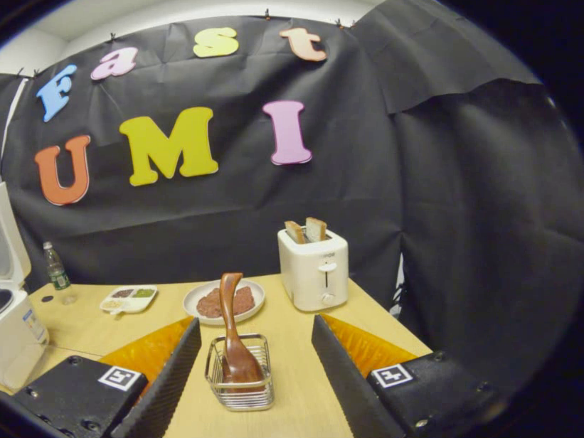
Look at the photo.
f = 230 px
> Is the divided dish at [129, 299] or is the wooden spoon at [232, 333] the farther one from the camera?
The divided dish is further away.
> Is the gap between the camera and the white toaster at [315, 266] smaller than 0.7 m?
Yes.
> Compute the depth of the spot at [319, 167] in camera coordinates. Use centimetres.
84.8 cm or so.
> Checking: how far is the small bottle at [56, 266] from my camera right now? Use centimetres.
Roughly 37.7 cm from the viewpoint.
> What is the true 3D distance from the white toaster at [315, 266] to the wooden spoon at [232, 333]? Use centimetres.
About 24.3 cm, straight-line.
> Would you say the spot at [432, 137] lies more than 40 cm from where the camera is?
Yes.
